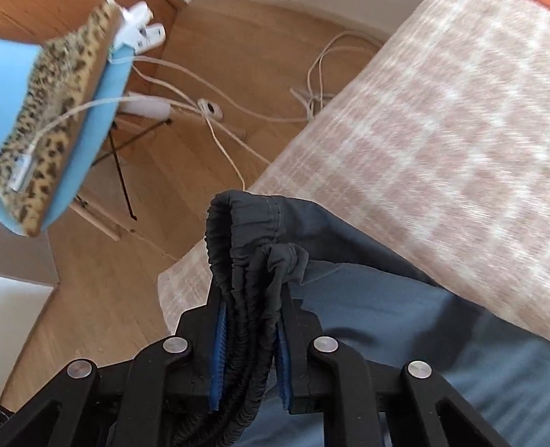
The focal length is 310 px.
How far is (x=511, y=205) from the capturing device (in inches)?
7.25

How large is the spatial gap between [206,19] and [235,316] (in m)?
1.238

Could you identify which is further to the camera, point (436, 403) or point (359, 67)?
point (359, 67)

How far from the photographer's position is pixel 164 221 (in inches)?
32.66

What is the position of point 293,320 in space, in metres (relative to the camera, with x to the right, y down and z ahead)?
(0.006, 0.030, 0.093)

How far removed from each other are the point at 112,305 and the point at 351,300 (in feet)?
3.193

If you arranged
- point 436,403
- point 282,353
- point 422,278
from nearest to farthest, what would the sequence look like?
point 436,403 < point 282,353 < point 422,278

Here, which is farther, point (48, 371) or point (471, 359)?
point (48, 371)

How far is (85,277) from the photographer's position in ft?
3.312

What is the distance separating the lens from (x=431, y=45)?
0.244 meters

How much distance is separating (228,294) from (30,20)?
1155 millimetres

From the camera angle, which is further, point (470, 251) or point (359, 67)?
point (359, 67)

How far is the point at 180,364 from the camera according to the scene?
7.2 centimetres

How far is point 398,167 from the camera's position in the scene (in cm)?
23.3

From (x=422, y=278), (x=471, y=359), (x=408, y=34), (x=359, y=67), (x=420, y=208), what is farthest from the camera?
(x=359, y=67)

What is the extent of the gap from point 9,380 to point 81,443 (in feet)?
6.604

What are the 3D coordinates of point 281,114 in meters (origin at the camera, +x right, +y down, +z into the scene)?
(0.019, -0.268, 0.737)

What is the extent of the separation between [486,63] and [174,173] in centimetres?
80.8

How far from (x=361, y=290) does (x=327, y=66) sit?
2.295 ft

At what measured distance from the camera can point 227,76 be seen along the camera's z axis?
856mm

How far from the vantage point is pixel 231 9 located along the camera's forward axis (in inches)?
37.49

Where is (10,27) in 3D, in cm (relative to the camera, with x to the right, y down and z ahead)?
(-83.2, -62.5, 57.1)

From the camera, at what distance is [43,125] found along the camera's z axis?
0.390m
